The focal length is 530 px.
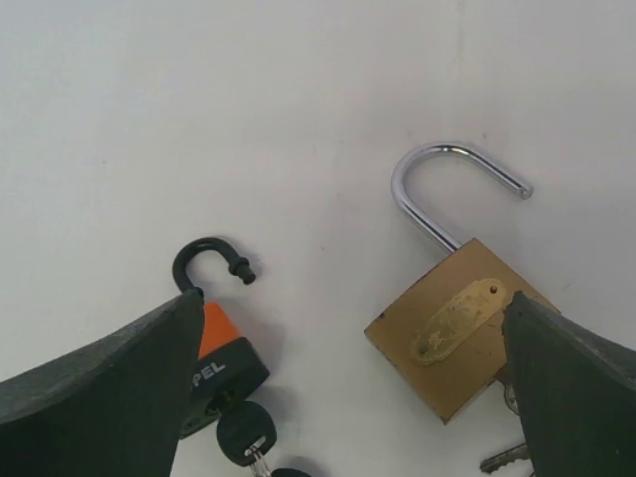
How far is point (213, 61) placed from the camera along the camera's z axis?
352mm

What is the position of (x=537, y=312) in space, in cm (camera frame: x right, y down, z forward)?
(5.2, 1.7, 12.0)

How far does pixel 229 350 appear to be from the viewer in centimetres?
22.3

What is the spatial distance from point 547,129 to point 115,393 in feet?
0.83

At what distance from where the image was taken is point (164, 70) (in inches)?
14.05

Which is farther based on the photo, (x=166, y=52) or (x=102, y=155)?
(x=166, y=52)

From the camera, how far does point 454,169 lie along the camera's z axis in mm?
273

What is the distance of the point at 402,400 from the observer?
22.0cm

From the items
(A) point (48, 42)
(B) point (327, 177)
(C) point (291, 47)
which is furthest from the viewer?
(A) point (48, 42)

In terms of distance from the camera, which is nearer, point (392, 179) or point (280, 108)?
point (392, 179)

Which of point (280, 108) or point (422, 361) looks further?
point (280, 108)

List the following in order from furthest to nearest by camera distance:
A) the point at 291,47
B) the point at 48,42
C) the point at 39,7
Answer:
the point at 39,7 → the point at 48,42 → the point at 291,47

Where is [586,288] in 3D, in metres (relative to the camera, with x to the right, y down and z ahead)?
(0.120, 0.022, 0.228)

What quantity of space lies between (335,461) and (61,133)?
10.37 inches

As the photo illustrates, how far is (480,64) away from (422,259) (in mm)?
135

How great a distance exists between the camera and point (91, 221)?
30.2 centimetres

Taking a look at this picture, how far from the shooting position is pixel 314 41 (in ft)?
1.13

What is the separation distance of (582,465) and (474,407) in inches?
4.84

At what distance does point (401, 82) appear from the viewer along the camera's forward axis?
0.31 meters

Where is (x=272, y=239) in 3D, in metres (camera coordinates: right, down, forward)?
(-0.023, 0.001, 0.273)

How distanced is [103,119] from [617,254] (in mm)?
305

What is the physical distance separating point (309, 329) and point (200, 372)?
53 mm

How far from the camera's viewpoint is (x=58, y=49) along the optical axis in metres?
0.39
